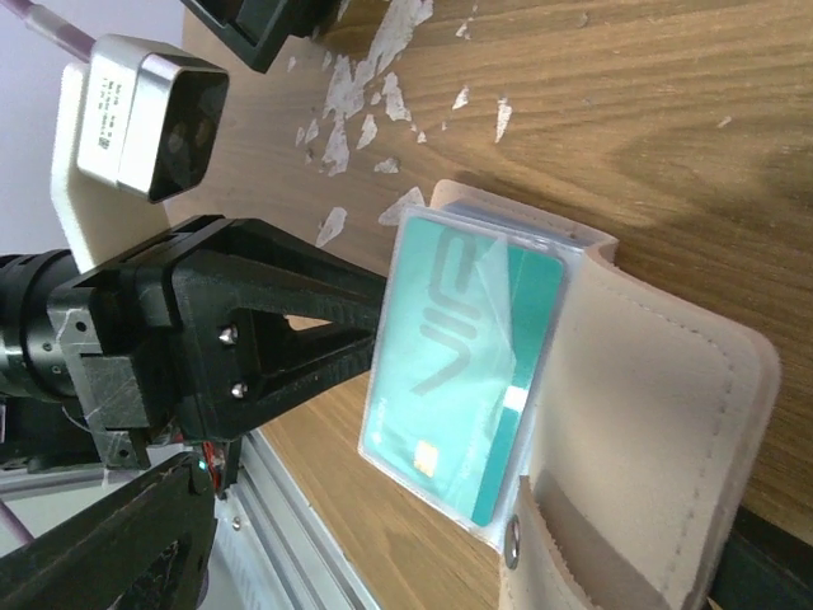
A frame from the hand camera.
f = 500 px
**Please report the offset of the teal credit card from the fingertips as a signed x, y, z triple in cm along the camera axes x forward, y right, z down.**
4.9, 1.8, -3.6

